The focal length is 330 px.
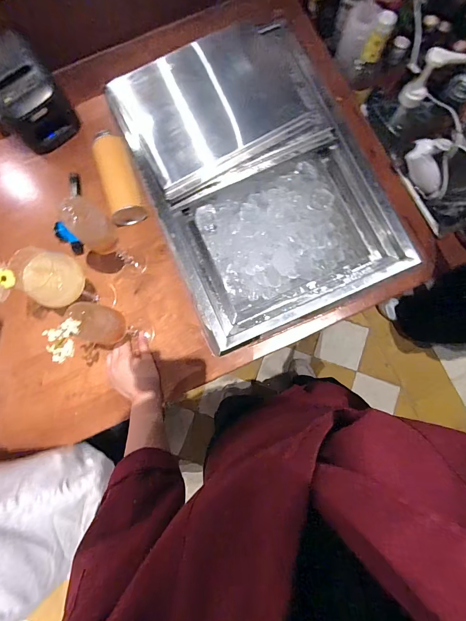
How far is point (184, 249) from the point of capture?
0.670m

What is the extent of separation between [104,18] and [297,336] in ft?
2.630

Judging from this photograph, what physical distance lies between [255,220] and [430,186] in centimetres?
37.2

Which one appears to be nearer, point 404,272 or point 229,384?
point 404,272

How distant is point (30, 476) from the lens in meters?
0.492

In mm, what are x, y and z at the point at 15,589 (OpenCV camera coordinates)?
(-305, 392, 459)

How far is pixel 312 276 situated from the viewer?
76.0 centimetres

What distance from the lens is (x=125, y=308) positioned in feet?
2.136

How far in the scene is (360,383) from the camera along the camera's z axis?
145.1 cm

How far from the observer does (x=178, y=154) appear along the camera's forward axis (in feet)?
2.455

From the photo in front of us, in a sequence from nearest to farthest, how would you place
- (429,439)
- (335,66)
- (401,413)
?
(429,439), (335,66), (401,413)

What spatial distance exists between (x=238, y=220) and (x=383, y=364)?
109.5 centimetres

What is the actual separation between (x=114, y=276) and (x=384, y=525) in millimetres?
612

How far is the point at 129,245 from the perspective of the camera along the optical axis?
2.225ft

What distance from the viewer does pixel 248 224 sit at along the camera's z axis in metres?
0.759

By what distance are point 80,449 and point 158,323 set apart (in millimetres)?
279

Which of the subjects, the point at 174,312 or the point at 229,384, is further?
the point at 229,384

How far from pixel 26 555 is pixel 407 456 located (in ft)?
1.782

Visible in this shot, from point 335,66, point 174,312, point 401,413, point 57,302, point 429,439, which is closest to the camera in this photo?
point 429,439

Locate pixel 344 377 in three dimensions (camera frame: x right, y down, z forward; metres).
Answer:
(0.490, 0.293, 1.433)

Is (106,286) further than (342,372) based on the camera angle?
No

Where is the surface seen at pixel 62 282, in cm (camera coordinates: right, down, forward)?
(-25.9, -4.3, 49.5)

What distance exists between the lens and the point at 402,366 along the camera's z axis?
1448mm
